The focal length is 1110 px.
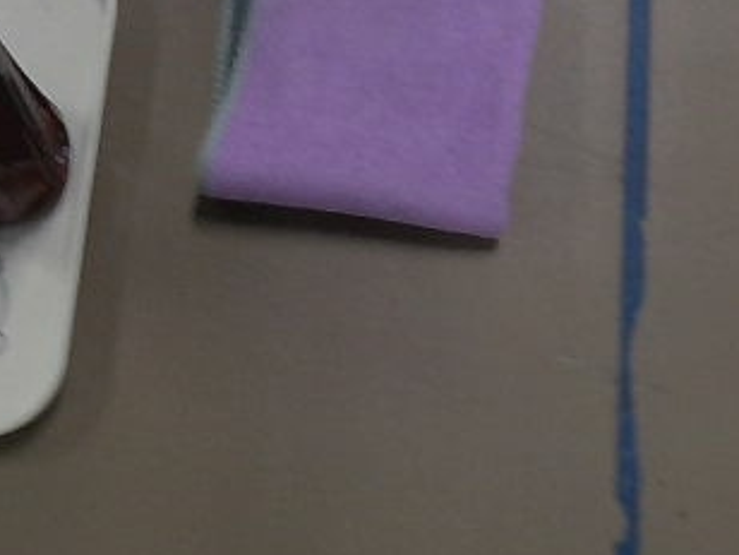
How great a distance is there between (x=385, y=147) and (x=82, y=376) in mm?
156

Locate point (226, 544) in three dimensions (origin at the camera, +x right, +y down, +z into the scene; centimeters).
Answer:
(-5.7, 10.7, 43.8)

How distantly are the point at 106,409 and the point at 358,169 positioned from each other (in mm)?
143

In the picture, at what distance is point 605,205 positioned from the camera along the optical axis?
1.536 feet

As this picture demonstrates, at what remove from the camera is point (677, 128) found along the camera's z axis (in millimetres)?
475

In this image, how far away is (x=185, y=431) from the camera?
45.0 centimetres

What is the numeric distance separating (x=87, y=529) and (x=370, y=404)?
126 mm

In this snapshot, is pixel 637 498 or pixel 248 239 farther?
pixel 248 239

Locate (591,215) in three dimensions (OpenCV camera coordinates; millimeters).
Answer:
(92, -26, 467)

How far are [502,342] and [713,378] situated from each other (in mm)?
86

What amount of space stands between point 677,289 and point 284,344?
163 mm

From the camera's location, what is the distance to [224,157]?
0.454 metres

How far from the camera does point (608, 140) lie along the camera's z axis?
1.558 feet

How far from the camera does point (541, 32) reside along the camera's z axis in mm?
487

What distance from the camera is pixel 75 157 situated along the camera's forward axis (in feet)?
1.571

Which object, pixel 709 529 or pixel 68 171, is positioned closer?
pixel 709 529

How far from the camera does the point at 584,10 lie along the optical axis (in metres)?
0.489

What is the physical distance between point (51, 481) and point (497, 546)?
7.21 inches

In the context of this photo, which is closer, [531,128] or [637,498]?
[637,498]

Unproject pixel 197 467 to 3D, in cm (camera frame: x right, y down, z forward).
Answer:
(-7.0, 7.7, 44.6)

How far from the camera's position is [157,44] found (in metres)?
0.492
